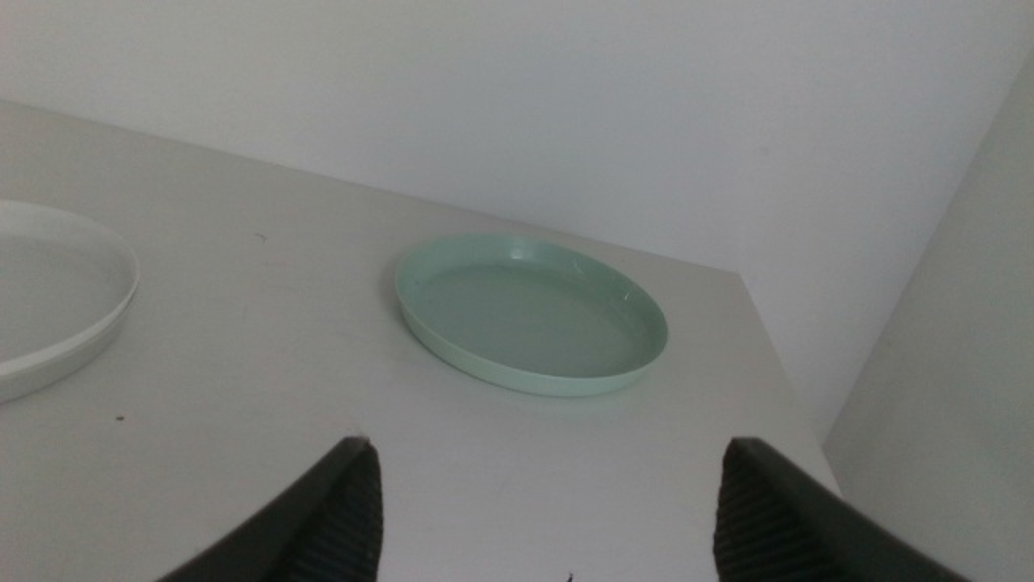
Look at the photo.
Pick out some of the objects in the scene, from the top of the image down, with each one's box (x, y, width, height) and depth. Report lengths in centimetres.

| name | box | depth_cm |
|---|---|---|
| white round tray | [0, 200, 139, 203] | 42.1 |
| green oval tray | [396, 234, 271, 162] | 50.8 |

